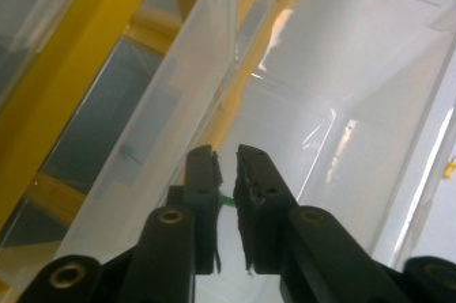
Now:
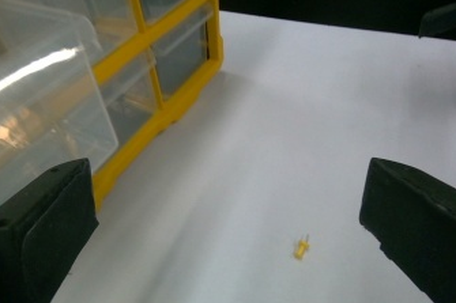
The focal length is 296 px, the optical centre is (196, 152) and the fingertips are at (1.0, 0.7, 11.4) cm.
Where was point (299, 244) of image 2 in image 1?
[446, 164]
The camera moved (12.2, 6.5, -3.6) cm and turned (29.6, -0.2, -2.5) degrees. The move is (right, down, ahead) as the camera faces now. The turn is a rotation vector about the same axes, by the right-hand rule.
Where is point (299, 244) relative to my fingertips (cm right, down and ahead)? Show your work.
In image 1: (446, 164)
Lens distortion: small
With the camera's turn undone = (446, 164) rotated by (-29.6, 0.2, 2.5) degrees = (491, 351)
Shift in x = 491 - 299 = 192 px
Pixels from centre = 491 - 196 = 295 px
Depth = (focal length × move right - pixels from centre × move ahead) / shift = (296 × 12.2 - 295 × (-3.6)) / 192 = (3611.2 - (-1062)) / 192 = 4673.2 / 192 = 24.3 cm
Right of the camera ≈ 8.6 cm
Down from the camera ≈ 7.7 cm
Offset = (right, down, depth) - fingertips = (8.6, 7.7, 24.3) - (1.0, 0.7, 11.4) = (7.6, 7.0, 12.9) cm
Is that point where the fingertips would close? no
